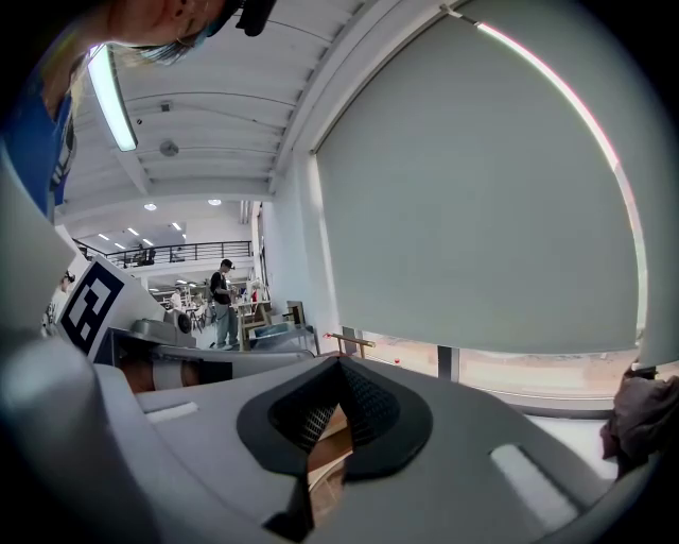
Question: Please report how much more distance separates the camera from the person at pixel x=222, y=304 than from the spot at x=289, y=242. Measure in feet. Number only.
Answer: 2.2

Question: Tell me how far into the scene the spot at x=278, y=202 sits, measured from the camera. Measure in feet. Number only.
Answer: 6.9

Question: What is the distance between the camera and the spot at x=230, y=148? Measure in feet. Number only.
Answer: 4.9

Question: camera distance: the spot at x=308, y=150 less than the spot at x=353, y=226? Yes or no?
Answer: no

Question: how far is the person at pixel x=222, y=304 from the spot at x=308, y=150 in real life
Measure in feet. Number only.
Answer: 8.9

Question: How far is the spot at x=264, y=146 from where the picture was taken? Measure in feet. Number only.
Answer: 5.3

